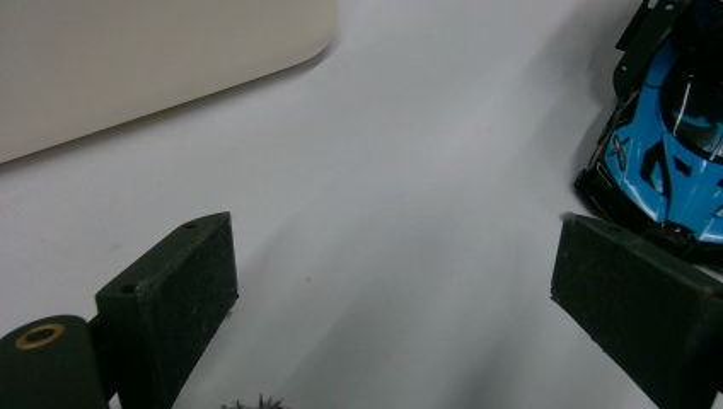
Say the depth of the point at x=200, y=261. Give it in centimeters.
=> 7.8 centimeters
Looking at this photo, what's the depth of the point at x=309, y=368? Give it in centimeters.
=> 12.2 centimeters
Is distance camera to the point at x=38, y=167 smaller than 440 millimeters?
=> yes
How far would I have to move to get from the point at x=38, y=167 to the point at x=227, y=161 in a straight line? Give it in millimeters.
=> 94 millimeters
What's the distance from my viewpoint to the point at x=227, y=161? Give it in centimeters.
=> 17.4 centimeters
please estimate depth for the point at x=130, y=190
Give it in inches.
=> 6.6 inches
